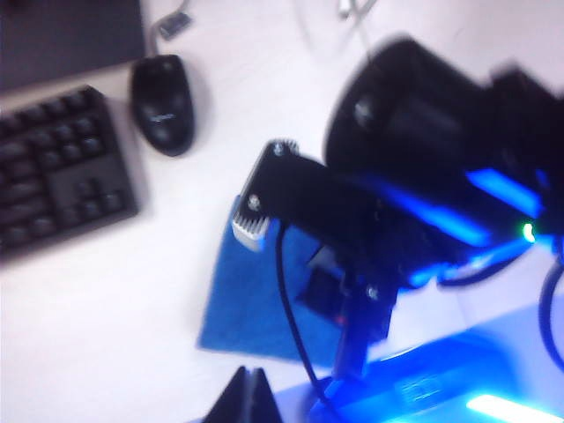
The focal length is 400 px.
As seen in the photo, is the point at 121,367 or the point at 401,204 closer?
the point at 401,204

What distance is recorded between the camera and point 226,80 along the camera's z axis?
1.442ft

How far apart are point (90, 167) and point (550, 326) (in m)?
0.473

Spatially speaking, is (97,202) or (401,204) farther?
(97,202)

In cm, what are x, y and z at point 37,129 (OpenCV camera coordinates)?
(-24.2, -8.0, 38.5)

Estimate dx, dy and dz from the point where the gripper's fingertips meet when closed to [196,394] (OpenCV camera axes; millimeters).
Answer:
(-78, 133, 282)

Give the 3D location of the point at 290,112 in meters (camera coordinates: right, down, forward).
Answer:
(0.001, -0.108, 0.433)

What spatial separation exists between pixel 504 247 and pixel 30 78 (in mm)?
479

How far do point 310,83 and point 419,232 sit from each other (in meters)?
0.277

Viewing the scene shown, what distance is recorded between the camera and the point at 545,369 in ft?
1.259

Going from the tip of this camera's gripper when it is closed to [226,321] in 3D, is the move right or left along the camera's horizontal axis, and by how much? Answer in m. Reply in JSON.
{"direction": "left", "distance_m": 0.049}

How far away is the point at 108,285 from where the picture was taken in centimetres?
39.6

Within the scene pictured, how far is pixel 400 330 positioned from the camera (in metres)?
0.390

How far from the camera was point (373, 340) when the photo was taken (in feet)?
0.763

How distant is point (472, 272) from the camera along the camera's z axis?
219 mm

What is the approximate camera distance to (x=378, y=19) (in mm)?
453

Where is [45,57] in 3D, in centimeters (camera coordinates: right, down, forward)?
(-26.5, -16.8, 43.5)

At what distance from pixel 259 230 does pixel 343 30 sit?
32.4cm

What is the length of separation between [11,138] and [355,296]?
357mm

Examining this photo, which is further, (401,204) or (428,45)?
(428,45)

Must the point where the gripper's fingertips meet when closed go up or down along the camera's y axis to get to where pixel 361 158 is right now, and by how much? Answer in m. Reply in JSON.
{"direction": "up", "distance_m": 0.059}

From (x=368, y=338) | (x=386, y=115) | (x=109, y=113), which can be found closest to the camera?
(x=386, y=115)

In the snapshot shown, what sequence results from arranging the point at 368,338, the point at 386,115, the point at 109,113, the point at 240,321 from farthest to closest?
the point at 109,113 > the point at 240,321 > the point at 368,338 > the point at 386,115

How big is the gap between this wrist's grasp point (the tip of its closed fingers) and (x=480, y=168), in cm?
10.5

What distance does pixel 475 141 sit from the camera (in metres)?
0.139

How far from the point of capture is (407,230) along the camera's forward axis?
0.218m

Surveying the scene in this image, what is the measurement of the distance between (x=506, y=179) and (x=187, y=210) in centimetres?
32.4
